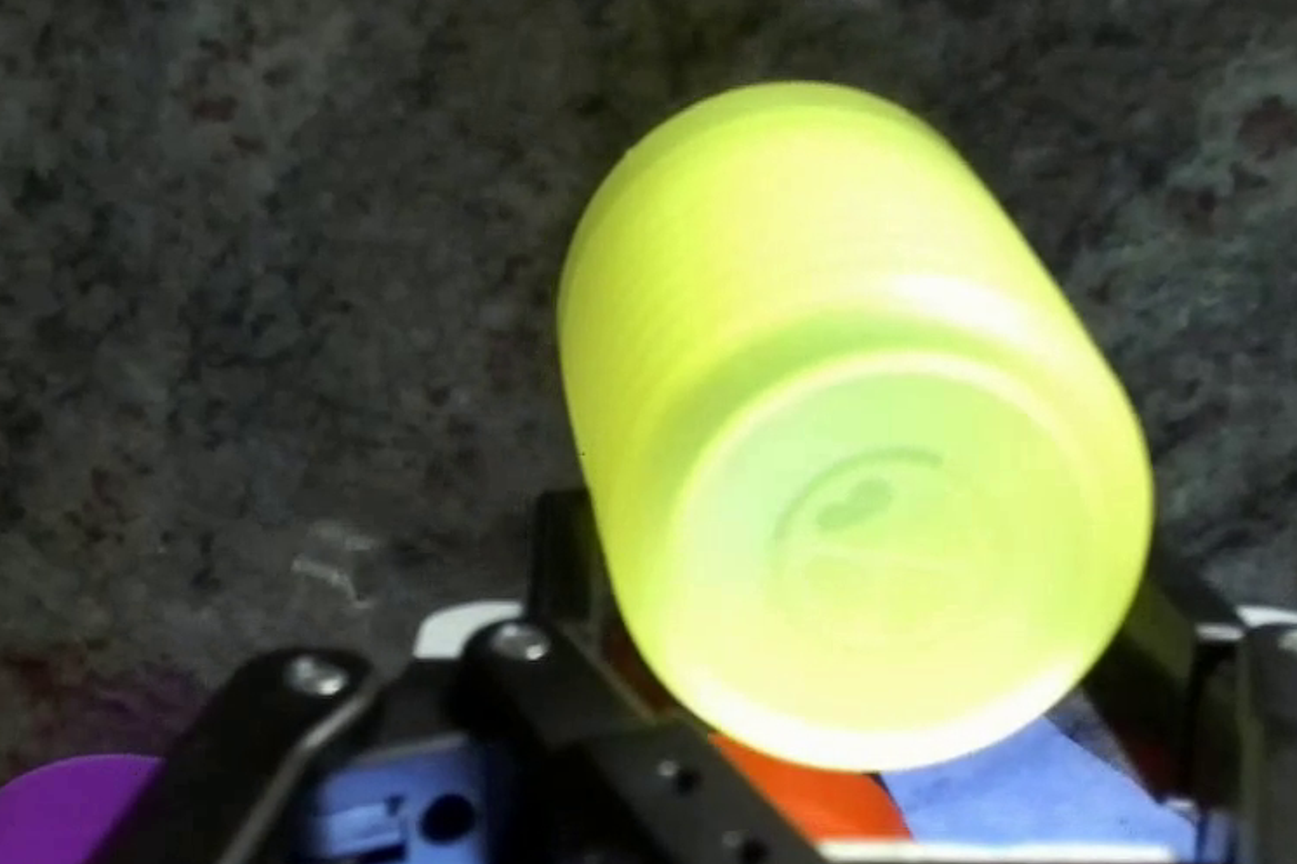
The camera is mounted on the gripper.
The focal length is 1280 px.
- Quick one: depth of the upside-down yellow cup? Reply in plain English.
- That's 12.5 cm.
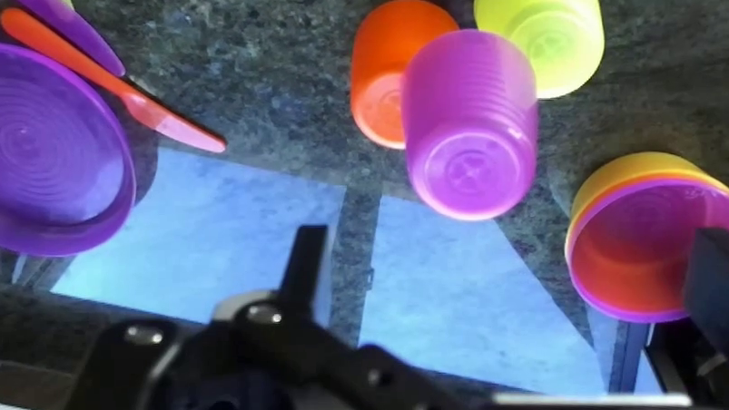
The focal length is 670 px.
- Quick one: depth of the purple plate? Reply in plain English.
- That's 51.4 cm.
